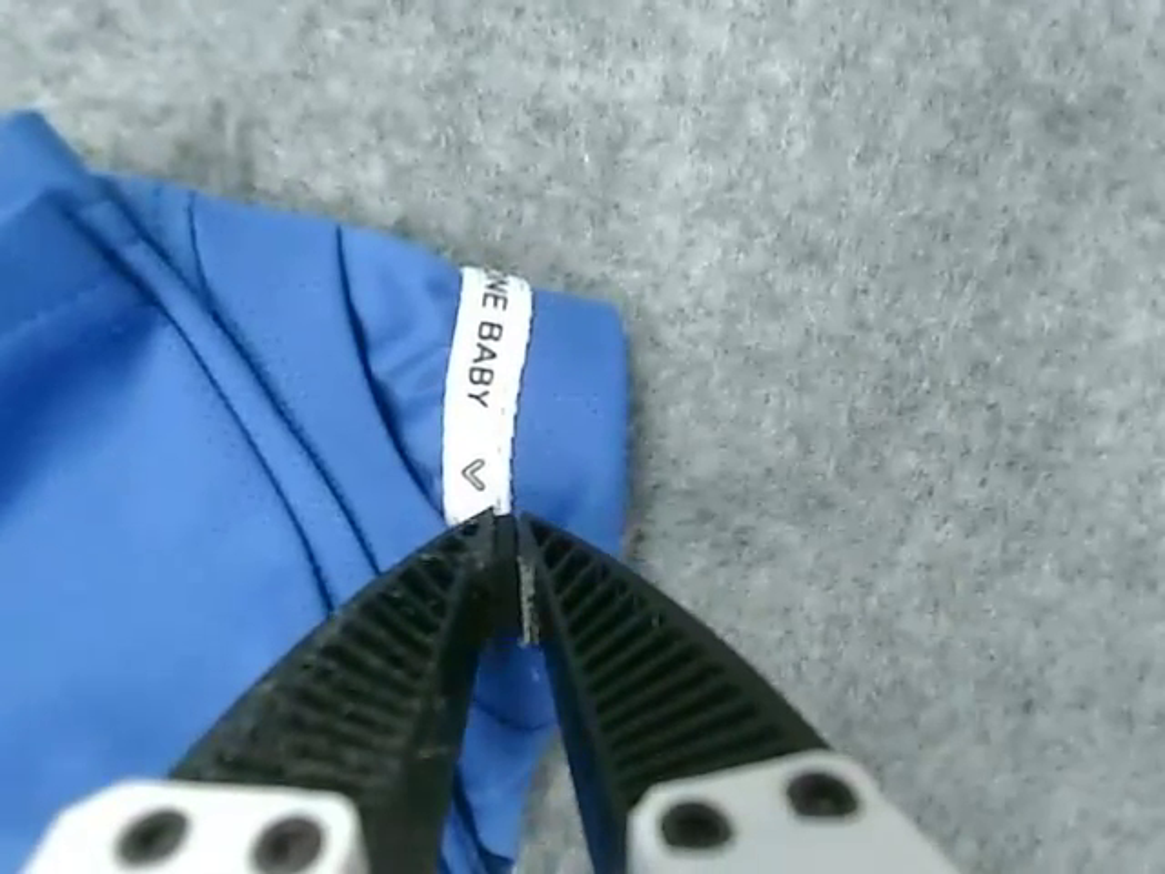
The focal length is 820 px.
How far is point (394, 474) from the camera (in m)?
0.133
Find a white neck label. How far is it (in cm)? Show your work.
Position in the image: (486, 390)
Opposite edges: (444, 393), (518, 402)
Apparent size = √((518 − 444)² + (402 − 393)²) = 75 px
Physical size ≈ 1.2 cm
Depth = focal length × physical size / apparent size = 820 × 1.2 / 75 = 13.1 cm
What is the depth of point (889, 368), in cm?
15.0
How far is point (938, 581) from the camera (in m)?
0.154
